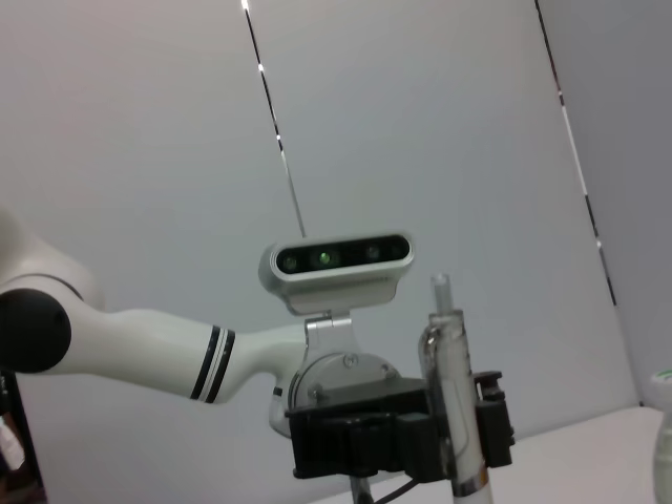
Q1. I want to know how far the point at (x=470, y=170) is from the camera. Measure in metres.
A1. 0.889 meters

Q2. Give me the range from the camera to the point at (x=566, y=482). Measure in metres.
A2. 0.705 meters

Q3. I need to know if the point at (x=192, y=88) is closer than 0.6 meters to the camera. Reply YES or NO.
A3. NO

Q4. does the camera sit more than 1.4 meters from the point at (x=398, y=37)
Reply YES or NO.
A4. NO

